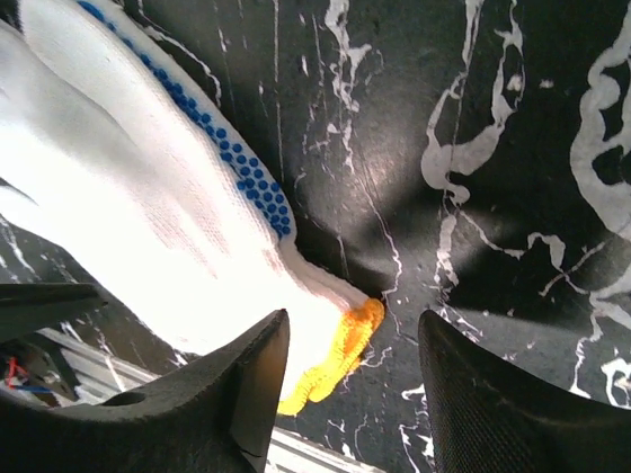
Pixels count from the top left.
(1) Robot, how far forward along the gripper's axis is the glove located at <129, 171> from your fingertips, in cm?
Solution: The glove located at <129, 171> lies ahead of the gripper tips, along the gripper axis, by 5.1 centimetres.
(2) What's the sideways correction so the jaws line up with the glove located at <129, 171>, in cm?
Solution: The horizontal offset in the image from the tool tip to the glove located at <129, 171> is 8.5 centimetres left.
